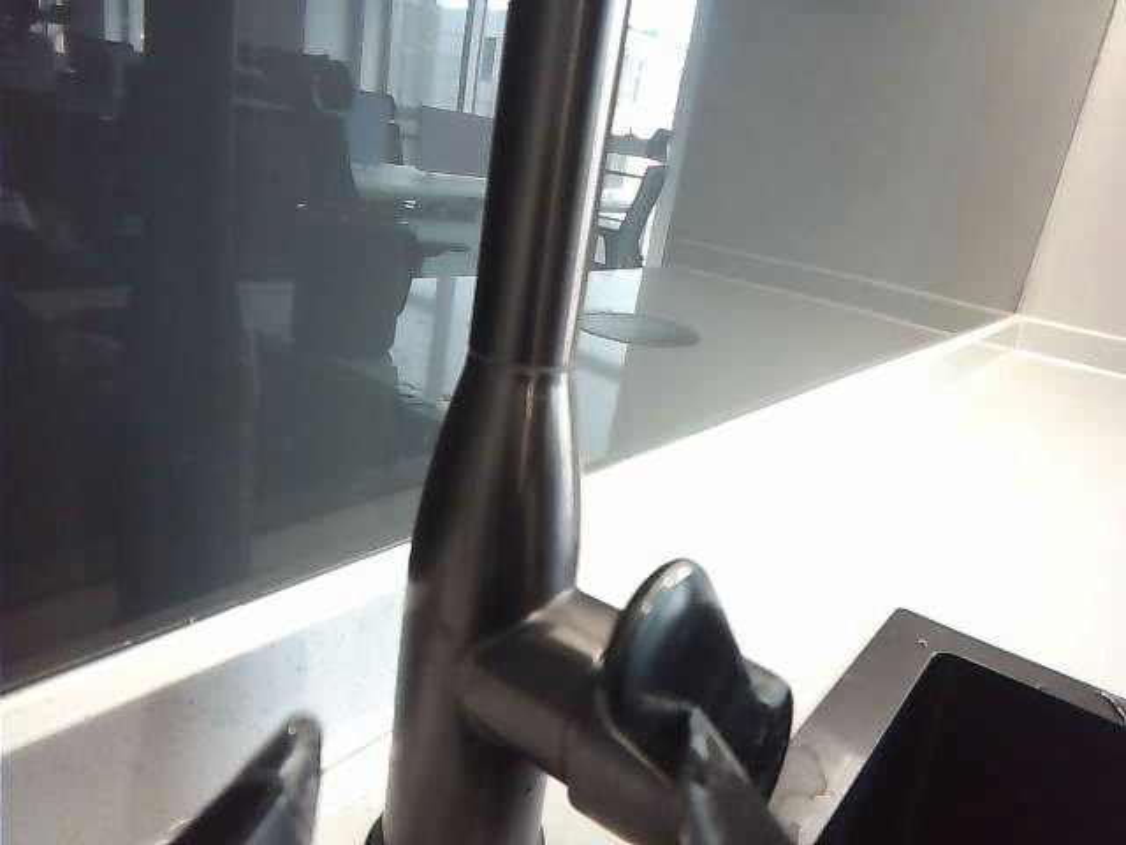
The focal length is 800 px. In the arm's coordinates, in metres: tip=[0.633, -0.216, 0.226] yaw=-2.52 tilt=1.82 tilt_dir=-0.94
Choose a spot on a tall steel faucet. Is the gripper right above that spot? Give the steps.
Tall steel faucet: at (511, 440)
Going straight down, the gripper lands: below the picture
Gap right in the picture ≈ -0.006 m
Gap up in the picture ≈ 0.076 m
Picture right, in the arm's axes = (cos(yaw), sin(yaw)) = (cos(-2.52), sin(-2.52)) = (-0.813, -0.582)
Picture up, in the arm's axes = (-sin(yaw), cos(yaw)) = (0.582, -0.813)
Move = gap right × picture right + gap up × picture up = -0.006 × (-0.813, -0.582) + 0.076 × (0.582, -0.813) = (0.049, -0.058) m
Goal = tip + move = (0.633, -0.216) + (0.049, -0.058) = (0.682, -0.274) m
Distance to move = √(0.049² + (-0.058)²) = 0.076 m
Lined up (within 0.02 m)? 0.076 ≥ 0.02, so no
